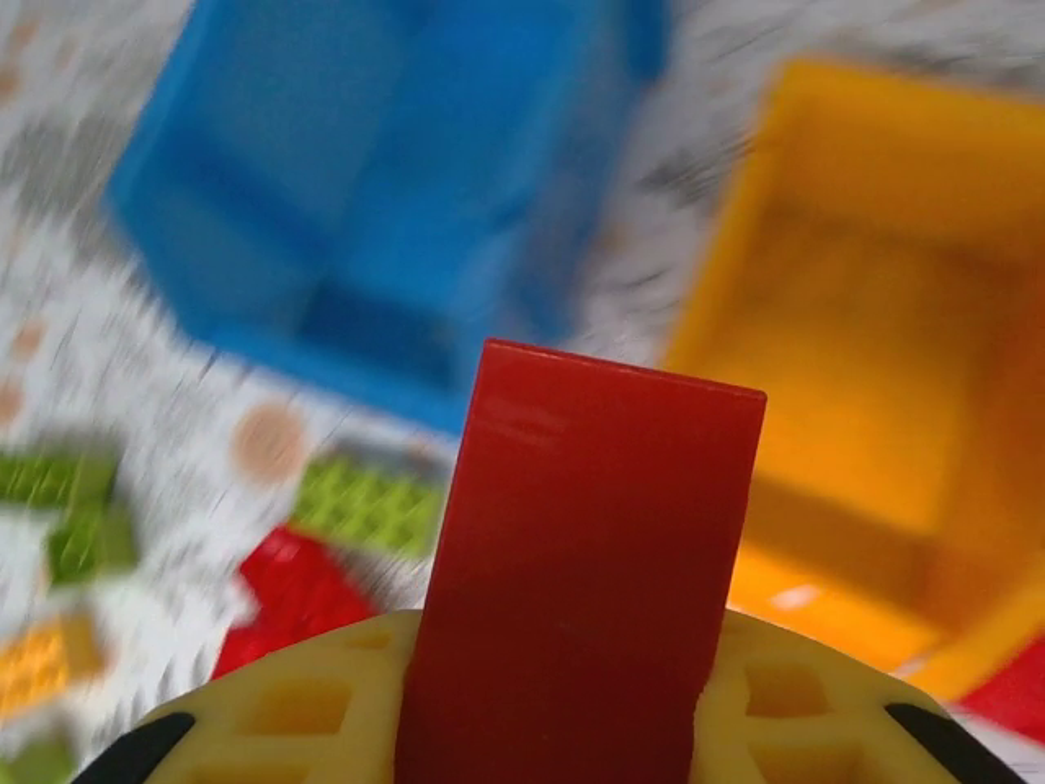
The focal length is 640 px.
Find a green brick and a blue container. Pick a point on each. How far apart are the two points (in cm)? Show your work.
Green brick: at (92, 546), depth ≈ 29.9 cm
Blue container: at (356, 188), depth ≈ 32.7 cm
Gap in the image plane ≈ 21.4 cm
Depth gap = 32.7 - 29.9 = 2.8 cm
Distance = √(gap in the image plane² + depth gap²) = √(21.4² + 2.8²) = 21.6 cm
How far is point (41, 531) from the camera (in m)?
0.332
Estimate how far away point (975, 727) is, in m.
0.222
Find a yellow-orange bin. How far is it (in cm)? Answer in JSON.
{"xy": [869, 293], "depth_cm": 26.0}
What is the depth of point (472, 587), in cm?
7.2
